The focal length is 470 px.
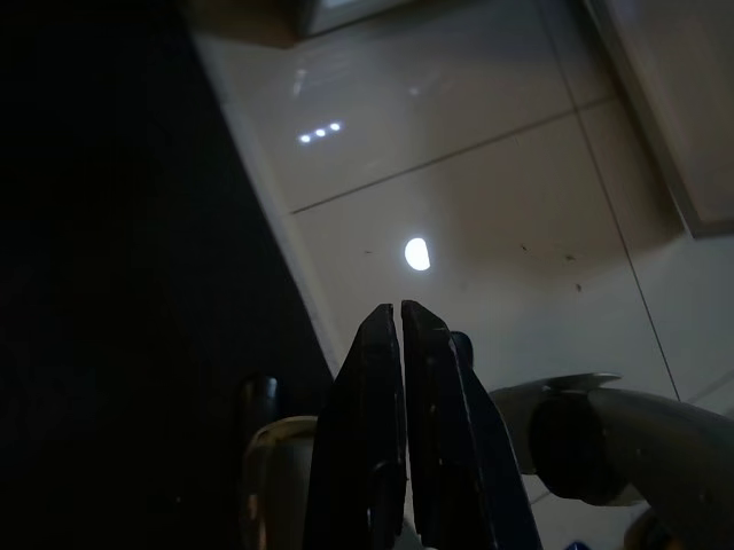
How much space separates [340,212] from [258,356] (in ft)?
0.801

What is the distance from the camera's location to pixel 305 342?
678 mm

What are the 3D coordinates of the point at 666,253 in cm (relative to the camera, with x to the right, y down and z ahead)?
(56.1, -3.5, 89.0)

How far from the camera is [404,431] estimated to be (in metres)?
0.071

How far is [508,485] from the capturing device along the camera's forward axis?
0.064m

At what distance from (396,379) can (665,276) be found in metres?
0.976

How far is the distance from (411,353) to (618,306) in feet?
2.881

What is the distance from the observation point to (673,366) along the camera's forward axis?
870 millimetres

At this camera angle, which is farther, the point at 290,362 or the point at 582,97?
the point at 582,97

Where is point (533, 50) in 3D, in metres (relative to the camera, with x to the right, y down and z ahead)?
(0.289, -0.402, 0.841)

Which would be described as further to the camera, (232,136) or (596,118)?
(596,118)

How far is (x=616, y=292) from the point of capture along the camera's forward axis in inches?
33.34

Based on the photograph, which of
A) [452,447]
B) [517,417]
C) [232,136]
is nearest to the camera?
[452,447]

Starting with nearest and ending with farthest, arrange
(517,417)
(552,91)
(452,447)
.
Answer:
(452,447) → (517,417) → (552,91)

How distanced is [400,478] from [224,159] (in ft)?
2.149

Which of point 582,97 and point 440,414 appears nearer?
point 440,414

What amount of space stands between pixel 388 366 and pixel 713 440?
0.296m

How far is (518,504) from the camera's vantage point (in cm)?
6.2

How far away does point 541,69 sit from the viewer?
0.842m

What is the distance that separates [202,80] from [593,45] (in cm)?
67.8

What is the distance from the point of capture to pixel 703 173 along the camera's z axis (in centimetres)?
78.2

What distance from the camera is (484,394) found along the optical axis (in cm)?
7.8

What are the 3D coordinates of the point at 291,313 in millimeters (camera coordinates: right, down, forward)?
(-119, 59, 675)
